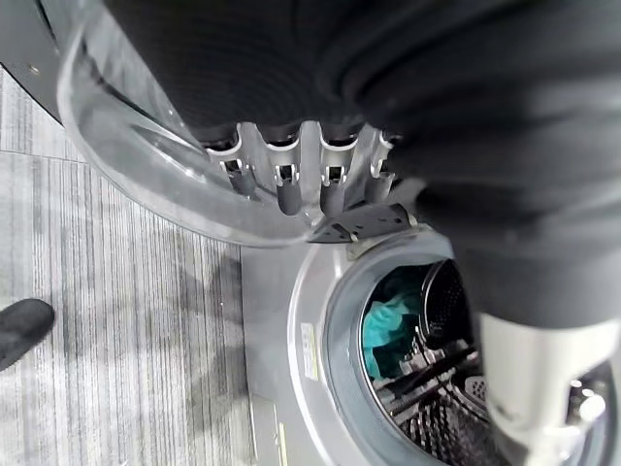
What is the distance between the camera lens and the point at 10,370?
0.456m

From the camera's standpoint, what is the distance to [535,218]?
6.2 centimetres

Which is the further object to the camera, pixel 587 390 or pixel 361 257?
pixel 361 257

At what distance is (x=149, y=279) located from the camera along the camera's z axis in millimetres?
595

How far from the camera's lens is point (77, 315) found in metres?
0.519

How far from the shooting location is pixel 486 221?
0.068m

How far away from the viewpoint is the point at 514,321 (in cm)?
7.8

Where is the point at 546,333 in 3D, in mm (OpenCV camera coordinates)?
(56, 20, 75)

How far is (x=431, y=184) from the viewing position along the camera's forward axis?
0.074 meters

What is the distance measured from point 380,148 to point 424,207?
0.054m

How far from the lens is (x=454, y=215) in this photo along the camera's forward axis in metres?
0.072

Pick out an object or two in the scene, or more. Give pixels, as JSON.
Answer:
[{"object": "teal cloth", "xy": [388, 321]}]

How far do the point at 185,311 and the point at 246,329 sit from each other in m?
0.131

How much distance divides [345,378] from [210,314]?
343 mm

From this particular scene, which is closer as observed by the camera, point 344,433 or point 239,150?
point 239,150

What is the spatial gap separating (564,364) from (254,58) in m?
0.104

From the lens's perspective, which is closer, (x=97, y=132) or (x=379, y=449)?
(x=97, y=132)

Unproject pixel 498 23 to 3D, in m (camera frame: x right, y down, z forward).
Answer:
(0.027, -0.034, 0.045)
